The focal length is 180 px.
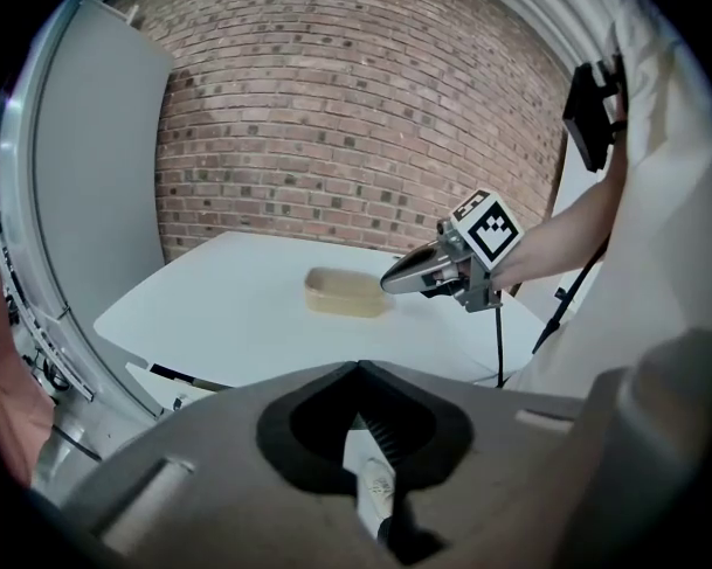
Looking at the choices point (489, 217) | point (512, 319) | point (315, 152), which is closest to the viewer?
point (489, 217)

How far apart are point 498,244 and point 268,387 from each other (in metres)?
0.239

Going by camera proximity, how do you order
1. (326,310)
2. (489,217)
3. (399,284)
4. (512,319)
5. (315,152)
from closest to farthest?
(489,217) → (399,284) → (326,310) → (512,319) → (315,152)

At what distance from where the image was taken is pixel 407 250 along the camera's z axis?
31.60 inches

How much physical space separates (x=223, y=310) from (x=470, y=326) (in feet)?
1.809

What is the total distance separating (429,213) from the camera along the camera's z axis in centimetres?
72.8

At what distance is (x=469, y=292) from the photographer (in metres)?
0.222

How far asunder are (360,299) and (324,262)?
0.266 metres

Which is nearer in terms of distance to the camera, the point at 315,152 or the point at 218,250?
the point at 218,250

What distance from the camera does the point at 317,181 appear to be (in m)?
0.604

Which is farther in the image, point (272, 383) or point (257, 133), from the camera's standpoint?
point (257, 133)

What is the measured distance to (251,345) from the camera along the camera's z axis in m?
0.244

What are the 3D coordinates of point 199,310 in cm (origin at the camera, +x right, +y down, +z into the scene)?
(-29.2, 5.0, 26.7)

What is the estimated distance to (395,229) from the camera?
744 millimetres

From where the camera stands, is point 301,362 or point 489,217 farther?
point 301,362

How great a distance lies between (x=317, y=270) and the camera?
40.6 centimetres

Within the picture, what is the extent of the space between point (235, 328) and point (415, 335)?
33.2 cm

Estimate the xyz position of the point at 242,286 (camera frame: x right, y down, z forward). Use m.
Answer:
(-0.254, 0.007, 0.359)

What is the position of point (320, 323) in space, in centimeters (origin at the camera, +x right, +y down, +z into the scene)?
(-6.5, 7.2, 32.1)

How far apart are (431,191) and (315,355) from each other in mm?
776

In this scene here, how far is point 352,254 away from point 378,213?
212 mm

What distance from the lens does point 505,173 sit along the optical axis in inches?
25.93

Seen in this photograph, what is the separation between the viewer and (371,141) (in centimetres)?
55.0
